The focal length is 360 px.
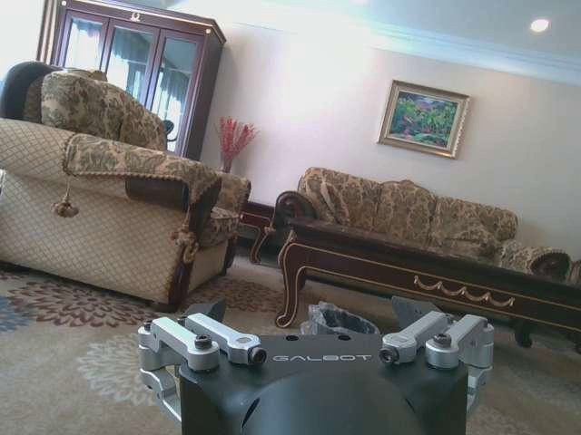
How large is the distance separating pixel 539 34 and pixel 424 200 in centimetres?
177.8

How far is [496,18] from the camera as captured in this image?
308.3 cm

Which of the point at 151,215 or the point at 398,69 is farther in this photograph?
the point at 398,69

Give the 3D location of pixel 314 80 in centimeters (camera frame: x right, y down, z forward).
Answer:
(23.9, -147.2, 368.8)

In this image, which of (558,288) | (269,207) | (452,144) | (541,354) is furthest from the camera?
(452,144)

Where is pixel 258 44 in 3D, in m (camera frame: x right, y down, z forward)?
(-0.347, -1.860, 3.723)

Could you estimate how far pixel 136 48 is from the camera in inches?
135.66

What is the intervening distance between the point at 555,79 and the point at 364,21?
6.458 feet

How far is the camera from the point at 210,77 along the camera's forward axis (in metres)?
3.601

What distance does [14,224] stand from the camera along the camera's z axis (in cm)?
155.7

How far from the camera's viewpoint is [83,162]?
4.499 feet

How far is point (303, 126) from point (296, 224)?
232.7 cm

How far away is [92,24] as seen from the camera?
3.474 m

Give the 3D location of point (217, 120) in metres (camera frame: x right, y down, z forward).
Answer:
(-0.785, -1.085, 3.788)

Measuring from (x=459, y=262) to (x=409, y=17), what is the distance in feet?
9.219

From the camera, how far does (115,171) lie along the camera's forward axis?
1360 mm

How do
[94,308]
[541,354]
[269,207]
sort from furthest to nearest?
1. [269,207]
2. [541,354]
3. [94,308]

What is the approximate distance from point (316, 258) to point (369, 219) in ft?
5.938

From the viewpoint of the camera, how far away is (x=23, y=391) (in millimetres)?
871

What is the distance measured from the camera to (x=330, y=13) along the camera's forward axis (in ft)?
11.841

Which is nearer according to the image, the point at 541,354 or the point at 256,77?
the point at 541,354

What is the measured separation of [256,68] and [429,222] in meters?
2.355

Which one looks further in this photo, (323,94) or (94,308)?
(323,94)
